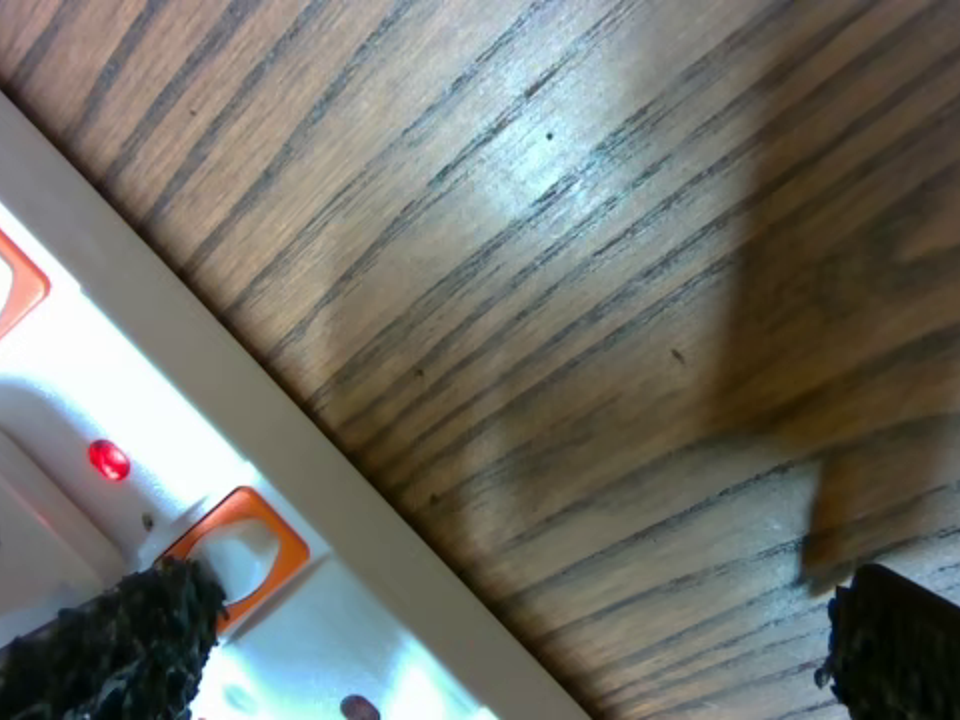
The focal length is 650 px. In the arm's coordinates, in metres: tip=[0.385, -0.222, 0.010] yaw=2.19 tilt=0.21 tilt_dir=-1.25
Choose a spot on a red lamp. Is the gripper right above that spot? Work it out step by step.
Red lamp: at (105, 461)
Going straight down, the gripper lands at: (552, 526)
Gap right in the image ≈ -0.063 m
Gap up in the image ≈ 0.018 m
Image right, in the arm's axes = (cos(yaw), sin(yaw)) = (cos(2.19), sin(2.19)) = (-0.580, 0.814)
Image up, in the arm's axes = (-sin(yaw), cos(yaw)) = (-0.814, -0.580)
Move = gap right × image right + gap up × image up = -0.063 × (-0.580, 0.814) + 0.018 × (-0.814, -0.580) = (0.022, -0.062) m
New position = tip + move = (0.385, -0.222) + (0.022, -0.062) = (0.407, -0.284) m
Distance to move = √(0.022² + (-0.062)²) = 0.066 m
Lined up (within 0.02 m)? 0.066 ≥ 0.02, so no
